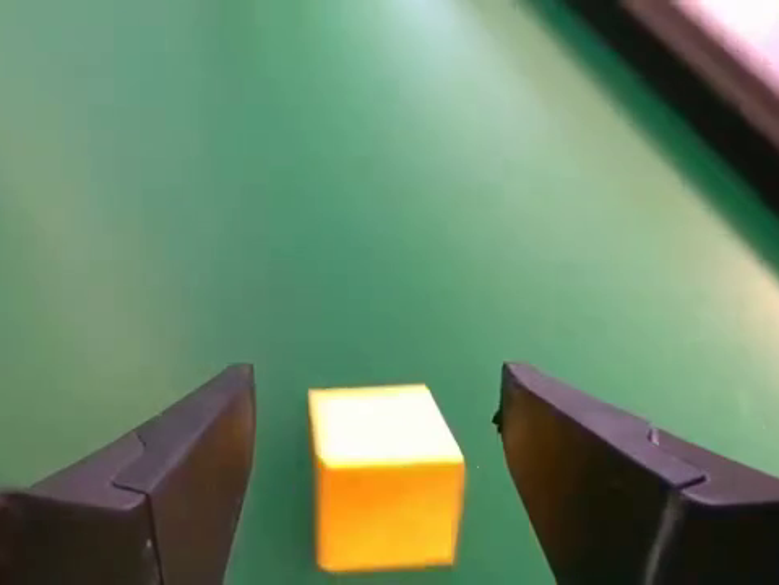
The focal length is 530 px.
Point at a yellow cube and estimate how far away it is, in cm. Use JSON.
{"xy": [382, 472], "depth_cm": 10.4}
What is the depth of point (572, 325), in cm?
14.5
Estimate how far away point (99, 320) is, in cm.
13.5
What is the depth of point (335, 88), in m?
0.174
